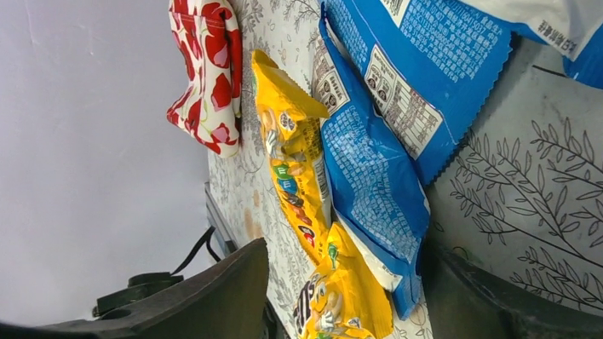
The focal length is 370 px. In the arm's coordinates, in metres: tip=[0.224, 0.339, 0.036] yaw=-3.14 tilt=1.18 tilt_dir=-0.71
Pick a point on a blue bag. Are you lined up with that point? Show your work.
Blue bag: pixel (375, 185)
Going straight down, the gripper lands at: (365, 242)
Error right in the image ~ 0.006 m
Error up in the image ~ 0.025 m
Image right, in the arm's axes = (cos(yaw), sin(yaw)) = (cos(-3.14), sin(-3.14)) = (-1.000, -0.002)
Image up, in the arm's axes = (-sin(yaw), cos(yaw)) = (0.002, -1.000)
Move = error right * image right + error up * image up = 0.006 * (-1.000, -0.002) + 0.025 * (0.002, -1.000) = (-0.006, -0.025) m
Goal = tip + move = (0.224, 0.339) + (-0.006, -0.025) = (0.218, 0.314) m
Length of the move = sqrt((-0.006)**2 + (-0.025)**2) = 0.026 m
Lined up (within 0.02 m)? 0.026 >= 0.02, so no
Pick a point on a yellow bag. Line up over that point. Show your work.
Yellow bag: pixel (346, 321)
Going straight down, the gripper lands at: (365, 242)
Error right in the image ~ -0.013 m
Error up in the image ~ -0.043 m
Image right, in the arm's axes = (cos(yaw), sin(yaw)) = (cos(-3.14), sin(-3.14)) = (-1.000, -0.002)
Image up, in the arm's axes = (-sin(yaw), cos(yaw)) = (0.002, -1.000)
Move = error right * image right + error up * image up = -0.013 * (-1.000, -0.002) + (-0.043) * (0.002, -1.000) = (0.013, 0.043) m
Goal = tip + move = (0.224, 0.339) + (0.013, 0.043) = (0.237, 0.382) m
Length of the move = sqrt(0.013**2 + 0.043**2) = 0.045 m
Already lined up (within 0.02 m)? 0.045 >= 0.02, so no
